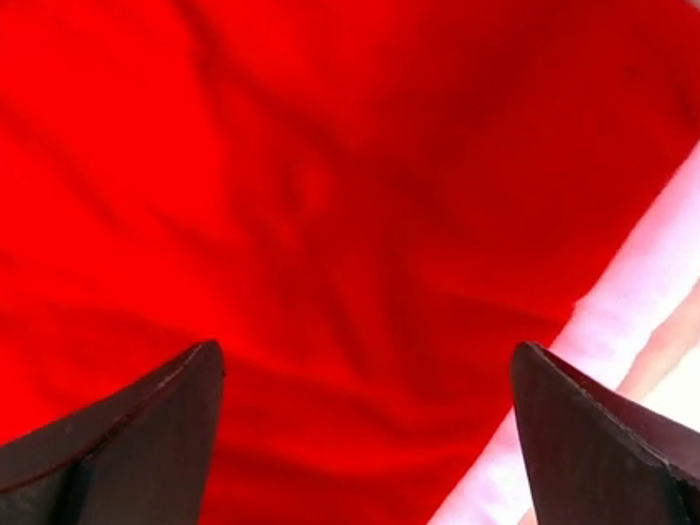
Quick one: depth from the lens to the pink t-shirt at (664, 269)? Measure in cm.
About 18.4 centimeters.
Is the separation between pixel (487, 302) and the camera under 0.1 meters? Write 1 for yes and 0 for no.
0
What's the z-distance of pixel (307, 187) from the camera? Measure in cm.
It's 18.7 centimeters away.
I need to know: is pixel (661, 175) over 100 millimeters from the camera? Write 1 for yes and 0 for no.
1
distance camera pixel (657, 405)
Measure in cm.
About 24.0 centimeters.
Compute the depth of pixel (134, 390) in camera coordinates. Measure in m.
It's about 0.112 meters away.
